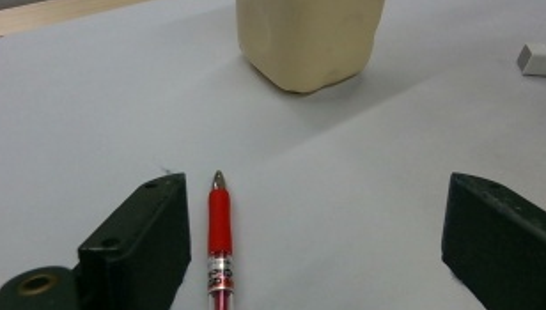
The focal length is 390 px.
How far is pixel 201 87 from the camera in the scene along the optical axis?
0.939ft

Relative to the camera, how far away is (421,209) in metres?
0.21

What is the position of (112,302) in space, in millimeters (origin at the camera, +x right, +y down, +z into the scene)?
(-27, 25, 64)

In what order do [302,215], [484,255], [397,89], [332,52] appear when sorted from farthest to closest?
1. [397,89]
2. [332,52]
3. [302,215]
4. [484,255]

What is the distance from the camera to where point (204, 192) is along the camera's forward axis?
0.716 feet

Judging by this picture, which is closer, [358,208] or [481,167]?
[358,208]

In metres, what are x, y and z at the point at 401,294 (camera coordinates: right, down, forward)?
(0.061, 0.067, 0.179)

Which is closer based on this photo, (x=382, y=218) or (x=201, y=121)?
(x=382, y=218)

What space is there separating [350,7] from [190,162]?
0.14 metres

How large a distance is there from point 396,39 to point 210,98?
7.14 inches

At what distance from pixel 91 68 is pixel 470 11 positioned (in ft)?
1.18

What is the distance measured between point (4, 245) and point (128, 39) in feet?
0.65

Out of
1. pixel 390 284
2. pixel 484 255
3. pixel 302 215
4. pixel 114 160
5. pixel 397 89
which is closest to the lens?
pixel 484 255

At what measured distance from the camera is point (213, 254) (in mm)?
183

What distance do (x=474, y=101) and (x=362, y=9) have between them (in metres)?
0.12

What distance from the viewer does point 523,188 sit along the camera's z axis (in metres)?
0.23

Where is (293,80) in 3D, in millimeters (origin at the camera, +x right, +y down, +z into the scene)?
(14, -51, 265)

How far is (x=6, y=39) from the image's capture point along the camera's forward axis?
0.32 m

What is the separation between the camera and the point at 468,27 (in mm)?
367

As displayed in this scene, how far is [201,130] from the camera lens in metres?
0.25

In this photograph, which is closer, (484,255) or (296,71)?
(484,255)

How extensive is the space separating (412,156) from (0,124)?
26.4 cm

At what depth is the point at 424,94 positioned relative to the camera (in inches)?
11.43
